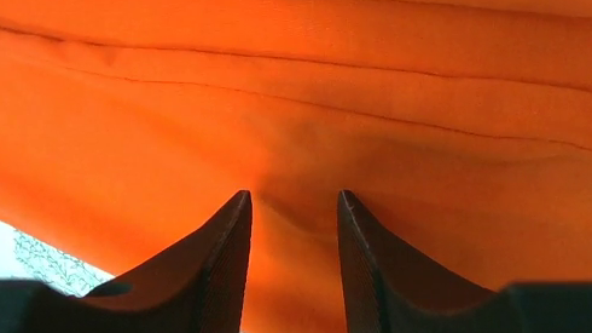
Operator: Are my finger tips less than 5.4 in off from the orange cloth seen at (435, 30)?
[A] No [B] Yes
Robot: [B] Yes
